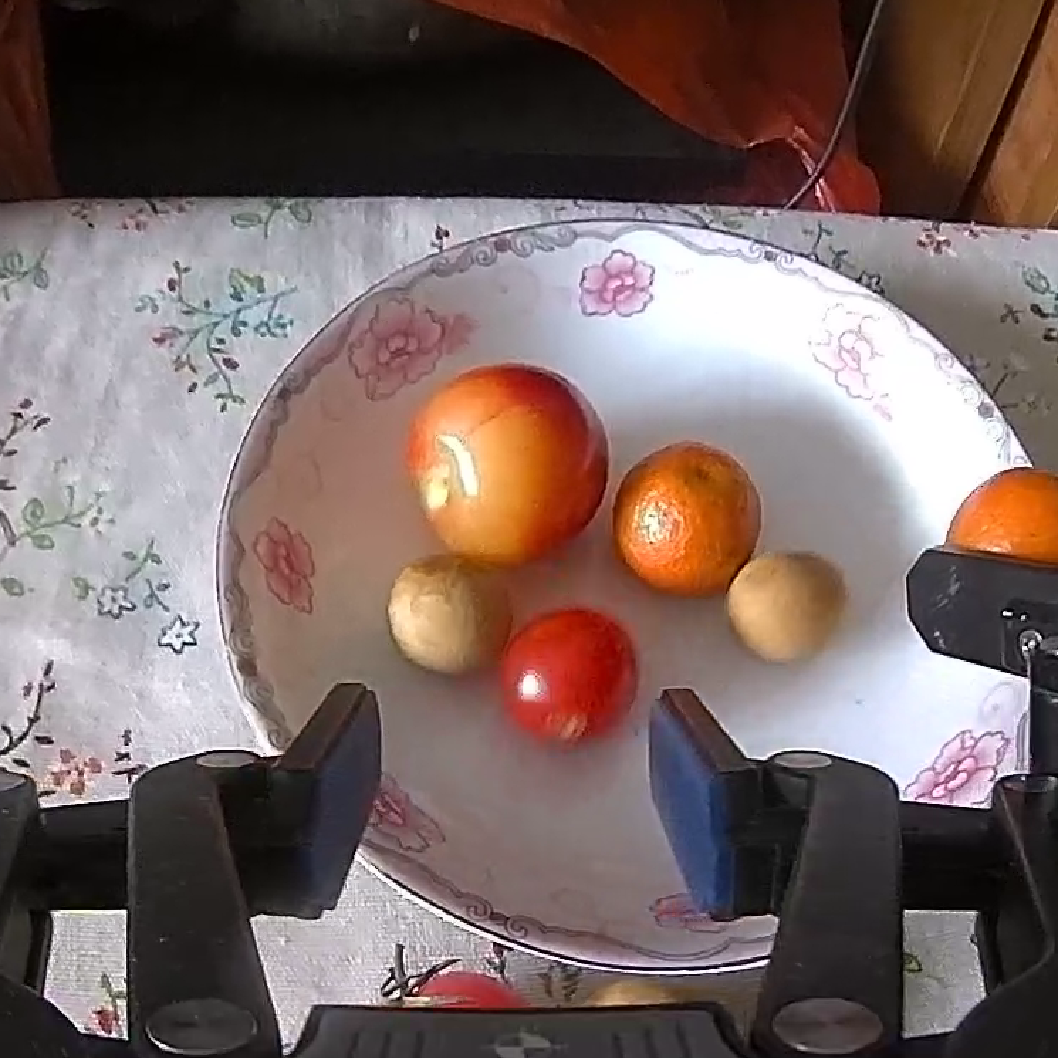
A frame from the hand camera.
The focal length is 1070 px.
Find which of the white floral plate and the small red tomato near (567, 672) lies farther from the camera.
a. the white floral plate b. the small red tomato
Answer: a.
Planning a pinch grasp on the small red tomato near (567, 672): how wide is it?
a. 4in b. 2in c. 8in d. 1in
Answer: d.
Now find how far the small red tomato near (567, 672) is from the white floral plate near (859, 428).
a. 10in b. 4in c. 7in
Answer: b.
